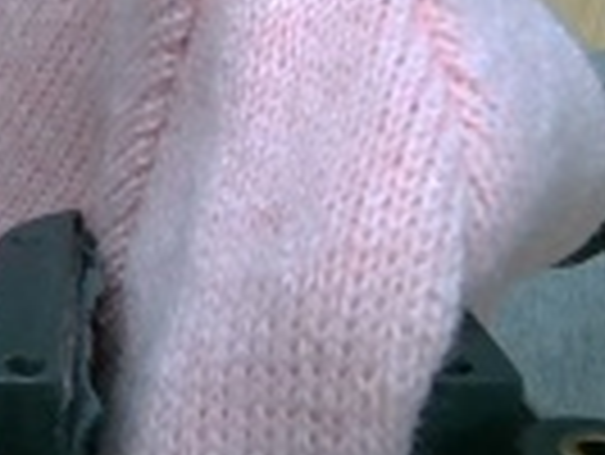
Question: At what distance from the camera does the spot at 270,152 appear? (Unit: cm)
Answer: 8.7

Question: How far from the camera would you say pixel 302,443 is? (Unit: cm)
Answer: 8.0

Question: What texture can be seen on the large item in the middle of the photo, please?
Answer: A knitted texture with rows of small stitches.

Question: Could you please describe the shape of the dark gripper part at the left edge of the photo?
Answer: It is a blocky shape with a mostly straight, slightly slanted top and a rough-looking inner edge.

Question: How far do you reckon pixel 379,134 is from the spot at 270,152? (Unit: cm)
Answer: 0.9

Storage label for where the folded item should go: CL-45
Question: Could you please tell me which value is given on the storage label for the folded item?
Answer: The storage label gives the value CL-45.

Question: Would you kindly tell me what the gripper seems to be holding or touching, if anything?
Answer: A piece of soft, pale pink fabric lies between the gripper's dark fingers and appears to be touching them.

